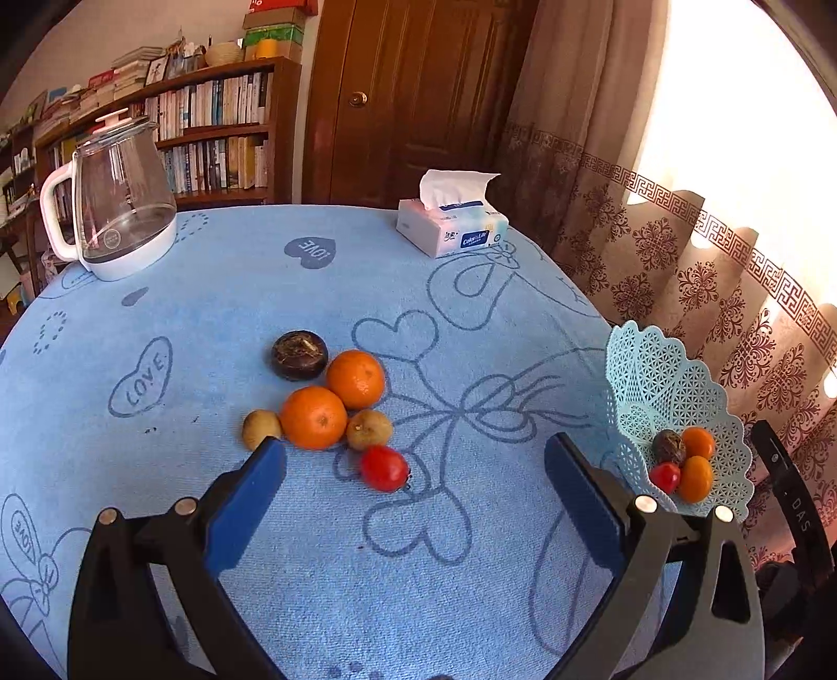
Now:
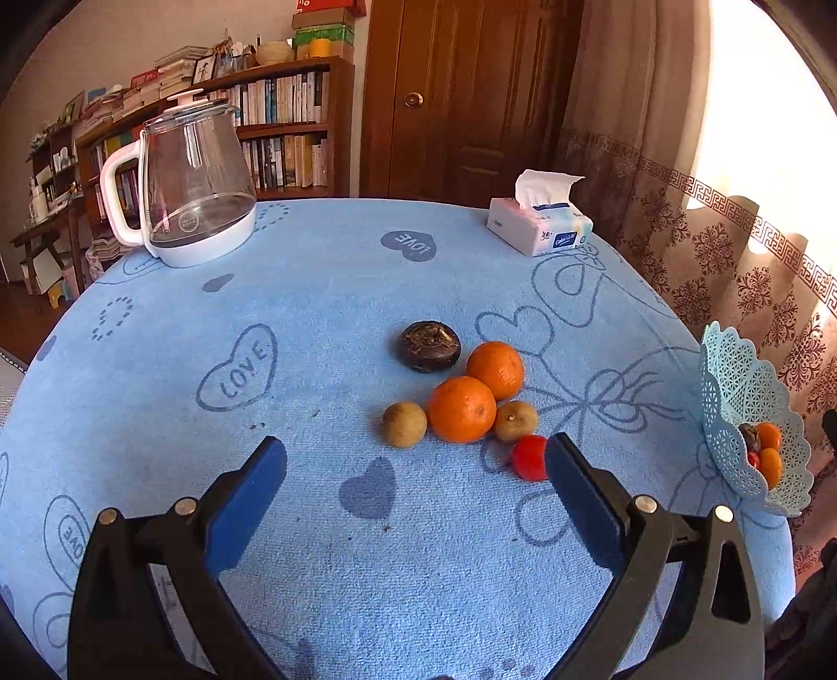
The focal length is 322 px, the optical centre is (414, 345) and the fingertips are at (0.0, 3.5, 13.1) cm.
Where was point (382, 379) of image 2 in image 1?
[254, 387]
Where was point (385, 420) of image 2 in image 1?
[243, 427]
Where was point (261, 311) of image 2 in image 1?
[163, 324]
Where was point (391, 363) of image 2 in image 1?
[266, 372]
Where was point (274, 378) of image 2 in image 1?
[167, 387]
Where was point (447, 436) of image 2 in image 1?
[297, 443]
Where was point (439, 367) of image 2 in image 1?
[305, 376]
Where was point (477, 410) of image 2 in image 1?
[319, 420]
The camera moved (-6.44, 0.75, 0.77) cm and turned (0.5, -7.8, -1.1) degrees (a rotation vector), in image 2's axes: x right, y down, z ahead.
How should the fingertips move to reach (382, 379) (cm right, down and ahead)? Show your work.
Same point in image 1: (254, 387)
Lens distortion: too large to triangulate
Depth: about 21.5 cm
Right of the camera = (x - centre x) * depth / focal length = (382 - 414) * 21.5 / 322 = -2.1 cm
Down from the camera = (y - centre y) * depth / focal length = (379 - 345) * 21.5 / 322 = 2.3 cm
From the fingertips = (right, down, depth) - fingertips = (-2.1, 2.3, 21.5) - (0.0, 3.5, 13.1) = (-2.1, -1.2, 8.4) cm
Between the fingers? no
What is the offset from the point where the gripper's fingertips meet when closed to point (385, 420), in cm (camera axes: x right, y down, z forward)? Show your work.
Same point in image 1: (243, 427)
Lens distortion: too large to triangulate
Depth: about 17.4 cm
Right of the camera: about -1.6 cm
Down from the camera: about 4.2 cm
From the fingertips = (right, down, depth) - fingertips = (-1.6, 4.2, 17.4) - (0.0, 3.5, 13.1) = (-1.6, 0.7, 4.3) cm
Between the fingers? no
